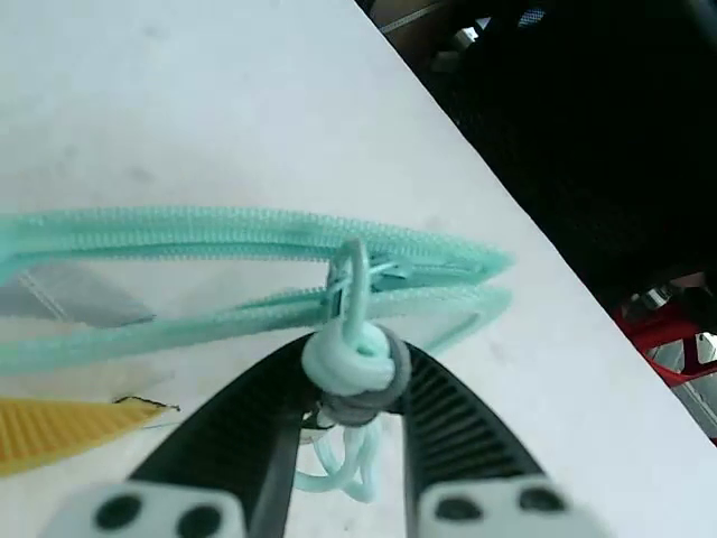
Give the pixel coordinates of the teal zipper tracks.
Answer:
[212,237]

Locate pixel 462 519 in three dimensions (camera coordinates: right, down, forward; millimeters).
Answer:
(14, 38, 76)

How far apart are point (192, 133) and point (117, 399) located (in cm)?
18.2

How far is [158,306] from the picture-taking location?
0.297 metres

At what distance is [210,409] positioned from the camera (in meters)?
0.104

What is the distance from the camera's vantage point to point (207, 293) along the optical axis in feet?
1.023

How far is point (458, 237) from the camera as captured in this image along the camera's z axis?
16.55 inches

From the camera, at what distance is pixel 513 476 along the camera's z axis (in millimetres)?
88

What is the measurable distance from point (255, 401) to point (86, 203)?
0.824 feet

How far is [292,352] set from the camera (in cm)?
12.9

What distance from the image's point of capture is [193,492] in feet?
0.257

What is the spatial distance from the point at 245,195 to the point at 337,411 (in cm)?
25.7

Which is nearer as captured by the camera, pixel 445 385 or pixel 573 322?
pixel 445 385

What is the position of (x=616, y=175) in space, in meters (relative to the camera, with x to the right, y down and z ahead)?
(0.276, -0.104, 0.565)

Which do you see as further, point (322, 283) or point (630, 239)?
point (630, 239)

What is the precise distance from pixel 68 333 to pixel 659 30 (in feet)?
1.714

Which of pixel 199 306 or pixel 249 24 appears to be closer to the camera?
pixel 199 306

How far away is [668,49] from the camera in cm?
45.4
